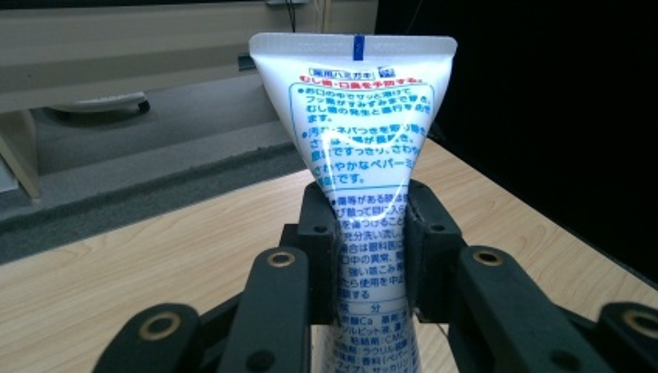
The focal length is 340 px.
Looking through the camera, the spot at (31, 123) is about 148.6 cm away.
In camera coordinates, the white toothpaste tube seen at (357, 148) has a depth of 9.3 cm.
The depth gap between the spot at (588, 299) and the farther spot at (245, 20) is 90.1 cm.
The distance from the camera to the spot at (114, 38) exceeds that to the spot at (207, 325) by 99.9 cm.
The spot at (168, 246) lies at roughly 35.4 cm from the camera.
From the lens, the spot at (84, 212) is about 119.2 cm away.
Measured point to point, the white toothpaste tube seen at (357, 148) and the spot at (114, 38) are 127.9 cm apart.
